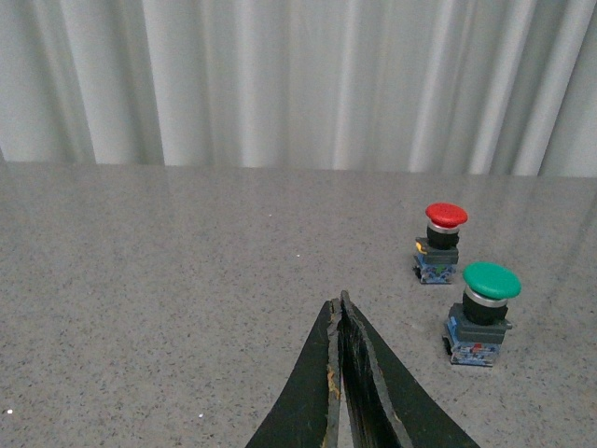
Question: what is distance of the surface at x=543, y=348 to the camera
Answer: 11.7 in

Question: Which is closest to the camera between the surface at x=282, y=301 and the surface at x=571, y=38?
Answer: the surface at x=282, y=301

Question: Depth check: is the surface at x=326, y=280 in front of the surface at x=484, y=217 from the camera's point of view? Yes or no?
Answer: yes

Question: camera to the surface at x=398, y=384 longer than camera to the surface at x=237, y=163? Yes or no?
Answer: no

